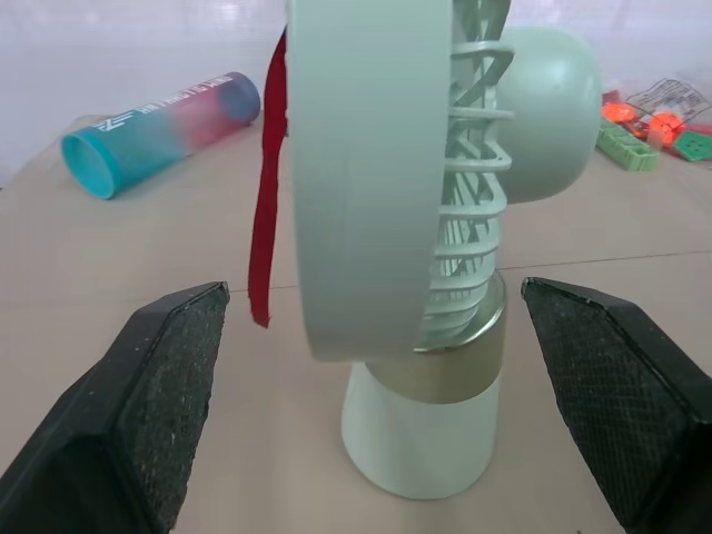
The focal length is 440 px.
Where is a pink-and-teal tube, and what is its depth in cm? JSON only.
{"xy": [112, 155], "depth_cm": 37.6}
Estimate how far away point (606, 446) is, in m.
0.071
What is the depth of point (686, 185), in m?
0.446
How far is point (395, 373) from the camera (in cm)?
16.9
